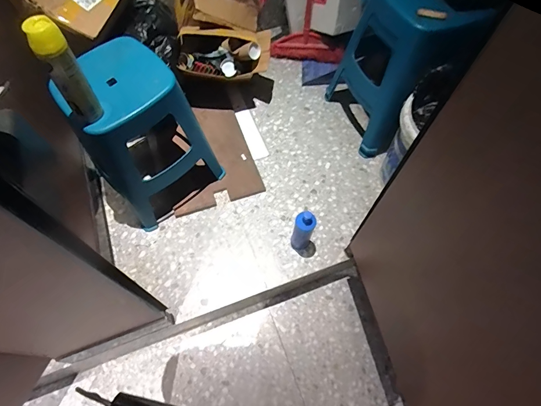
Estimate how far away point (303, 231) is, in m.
1.011
